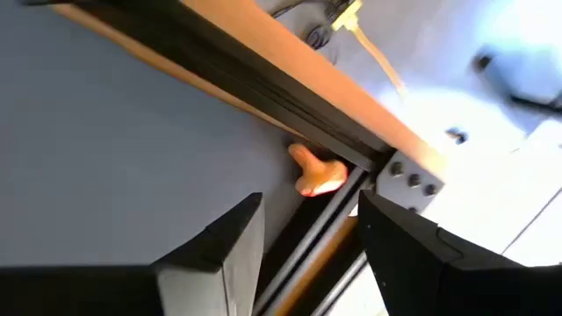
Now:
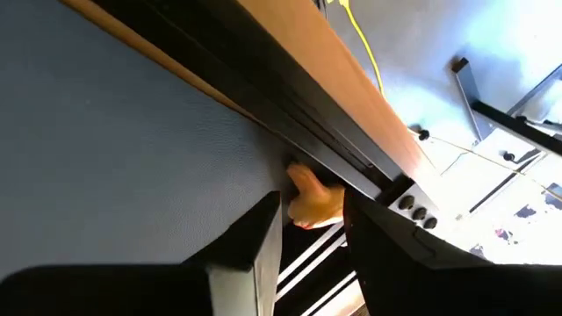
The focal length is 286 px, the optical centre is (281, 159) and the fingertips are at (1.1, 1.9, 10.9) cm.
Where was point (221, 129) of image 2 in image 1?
[223, 120]
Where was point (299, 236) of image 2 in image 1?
[307, 204]
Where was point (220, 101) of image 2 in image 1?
[222, 99]
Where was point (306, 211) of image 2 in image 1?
[308, 180]
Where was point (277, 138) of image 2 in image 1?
[275, 126]
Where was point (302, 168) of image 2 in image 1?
[300, 147]
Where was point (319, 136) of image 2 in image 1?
[311, 121]
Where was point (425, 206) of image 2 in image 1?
[419, 173]
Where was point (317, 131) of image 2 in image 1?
[309, 118]
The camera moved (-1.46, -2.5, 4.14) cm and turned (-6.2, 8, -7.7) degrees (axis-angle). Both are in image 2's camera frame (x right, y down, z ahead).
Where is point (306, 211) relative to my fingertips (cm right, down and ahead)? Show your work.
Match in image 1: (308, 180)
Lens distortion: small
Corrected for the turn = (308, 180) rotated by (6.2, -8, 7.7) degrees = (267, 150)
Parallax in y = 150 - 211 = -61 px
Pixels from centre = 150 - 159 = -9 px
Depth = (focal length * move down - pixels from centre * move ahead) / parallax = (286 * (-2.5) - (-9) * 4.14) / (-61) = (-715 - (-37.26)) / (-61) = -677.74 / (-61) = 11.1 cm
Right of the camera = (x - centre x) * depth / focal length = (306 - 281) * 11.1 / 286 = 1.0 cm
Down from the camera = (y - centre y) * depth / focal length = (211 - 159) * 11.1 / 286 = 2.0 cm
Offset = (right, down, depth) - fingertips = (1.0, 2.0, 11.1) - (1.1, 1.9, 10.9) = (-0.1, 0.1, 0.2) cm
Between the fingers? yes
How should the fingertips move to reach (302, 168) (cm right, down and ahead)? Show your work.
Match in image 1: (300, 147)
Lens distortion: small
Corrected for the turn = (300, 147) rotated by (6.2, -8, 7.7) degrees = (264, 116)
Parallax in y = 116 - 168 = -52 px
Pixels from centre = 116 - 159 = -43 px
Depth = (focal length * move down - pixels from centre * move ahead) / parallax = (286 * (-2.5) - (-43) * 4.14) / (-52) = (-715 - (-178.02)) / (-52) = -536.98 / (-52) = 10.3 cm
Right of the camera = (x - centre x) * depth / focal length = (302 - 281) * 10.3 / 286 = 0.8 cm
Down from the camera = (y - centre y) * depth / focal length = (168 - 159) * 10.3 / 286 = 0.3 cm
Offset = (right, down, depth) - fingertips = (0.8, 0.3, 10.3) - (1.1, 1.9, 10.9) = (-0.3, -1.6, -0.6) cm
Between the fingers? maybe
